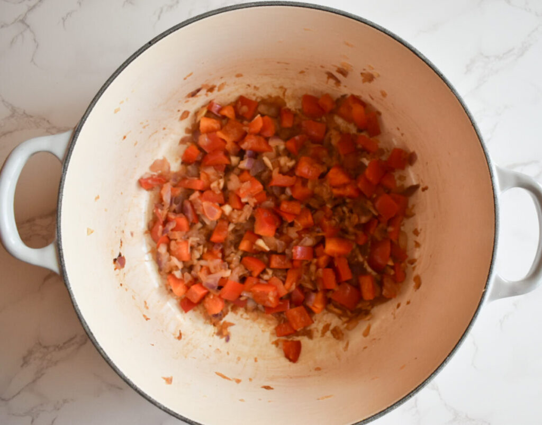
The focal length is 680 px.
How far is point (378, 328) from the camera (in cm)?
39.5
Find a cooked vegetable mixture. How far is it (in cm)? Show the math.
Position in the image: (282, 211)
Opposite edges: (150, 222), (408, 202)
Apparent size = √((408 - 150)² + (222 - 202)²) = 259 px
Physical size ≈ 15.4 cm
Depth = focal length × physical size / apparent size = 680 × 15.4 / 259 = 40.4 cm
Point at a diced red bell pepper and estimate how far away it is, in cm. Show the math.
Position in the image: (379, 254)
Opposite edges: (375, 270), (384, 239)
Apparent size = √((384 - 375)² + (270 - 239)²) = 32 px
Physical size ≈ 1.9 cm
Depth = focal length × physical size / apparent size = 680 × 1.9 / 32 = 40.4 cm
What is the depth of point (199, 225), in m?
0.405
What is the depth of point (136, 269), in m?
0.399
